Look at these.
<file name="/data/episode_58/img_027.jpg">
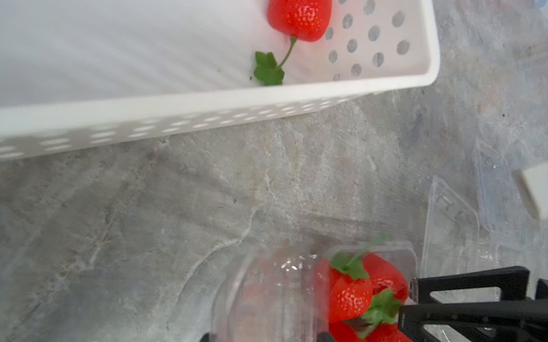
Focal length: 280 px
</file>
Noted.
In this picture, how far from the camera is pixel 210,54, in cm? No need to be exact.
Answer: 17 cm
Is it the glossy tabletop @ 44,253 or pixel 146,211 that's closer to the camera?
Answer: The glossy tabletop @ 44,253
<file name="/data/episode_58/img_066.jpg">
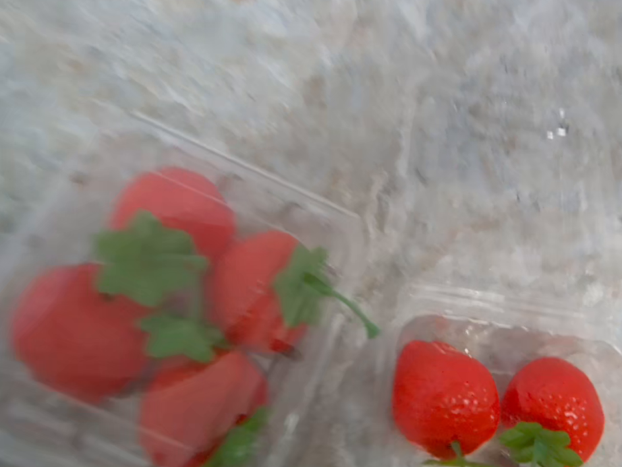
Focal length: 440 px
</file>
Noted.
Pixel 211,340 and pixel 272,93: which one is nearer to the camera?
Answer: Pixel 211,340
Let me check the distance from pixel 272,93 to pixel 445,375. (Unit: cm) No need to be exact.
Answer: 14 cm
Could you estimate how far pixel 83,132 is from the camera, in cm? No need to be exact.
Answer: 21 cm
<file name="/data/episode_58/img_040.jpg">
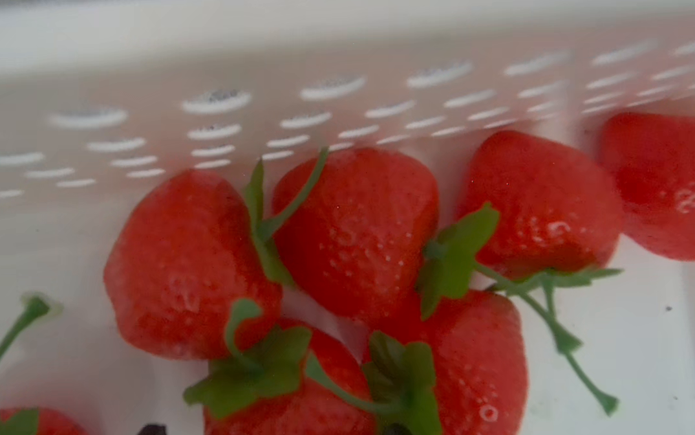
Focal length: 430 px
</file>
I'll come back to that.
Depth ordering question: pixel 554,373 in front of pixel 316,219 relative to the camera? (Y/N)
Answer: N
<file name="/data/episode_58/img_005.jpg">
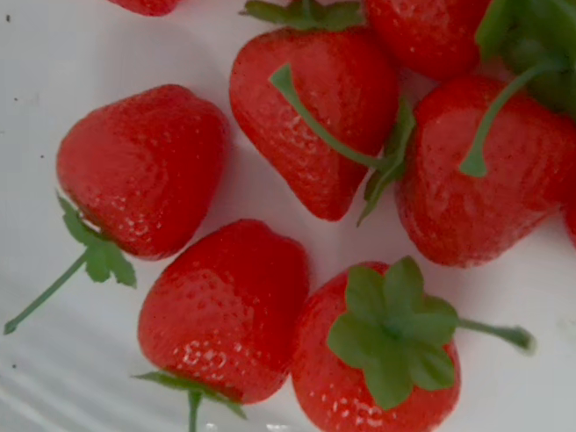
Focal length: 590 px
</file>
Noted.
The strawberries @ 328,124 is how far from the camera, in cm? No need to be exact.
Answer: 13 cm
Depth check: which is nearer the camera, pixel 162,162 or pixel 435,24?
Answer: Pixel 435,24
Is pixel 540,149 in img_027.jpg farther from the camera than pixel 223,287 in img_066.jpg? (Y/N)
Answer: Y
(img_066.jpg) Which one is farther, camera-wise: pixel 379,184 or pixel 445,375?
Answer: Pixel 379,184
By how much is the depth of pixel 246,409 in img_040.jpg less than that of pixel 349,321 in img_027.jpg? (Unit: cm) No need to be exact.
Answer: 9 cm
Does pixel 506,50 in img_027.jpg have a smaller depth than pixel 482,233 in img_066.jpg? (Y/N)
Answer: N
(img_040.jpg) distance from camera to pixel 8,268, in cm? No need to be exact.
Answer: 10 cm
